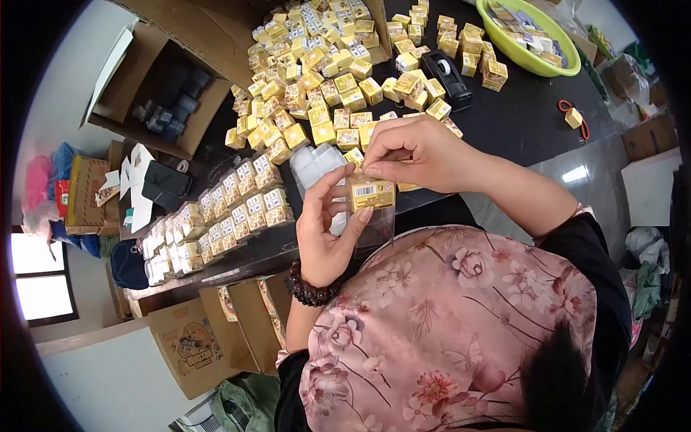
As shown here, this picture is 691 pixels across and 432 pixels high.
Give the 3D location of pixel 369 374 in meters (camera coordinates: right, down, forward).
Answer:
(0.019, 0.158, 0.186)

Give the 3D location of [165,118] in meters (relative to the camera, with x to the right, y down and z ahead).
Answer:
(-0.663, -0.366, 0.511)

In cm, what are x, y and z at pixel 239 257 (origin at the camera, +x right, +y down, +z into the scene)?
(-32.0, 10.5, 57.2)

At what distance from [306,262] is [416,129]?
183mm

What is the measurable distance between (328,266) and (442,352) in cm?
15.2

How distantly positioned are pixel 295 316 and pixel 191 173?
2.190ft

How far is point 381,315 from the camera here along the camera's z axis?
0.220 m

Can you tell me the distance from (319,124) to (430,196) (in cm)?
29.3

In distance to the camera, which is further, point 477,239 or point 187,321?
point 187,321

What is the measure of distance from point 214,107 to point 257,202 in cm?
45.3

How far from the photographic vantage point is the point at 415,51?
40.5 centimetres

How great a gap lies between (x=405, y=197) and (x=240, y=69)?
515mm

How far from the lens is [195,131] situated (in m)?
0.616

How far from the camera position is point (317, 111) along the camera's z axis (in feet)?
1.519

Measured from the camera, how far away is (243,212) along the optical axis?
0.495 meters

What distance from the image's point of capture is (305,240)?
233mm

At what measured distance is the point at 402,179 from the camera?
0.204m

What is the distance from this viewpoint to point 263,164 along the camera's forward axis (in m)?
0.482

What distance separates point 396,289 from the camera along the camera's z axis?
237 millimetres
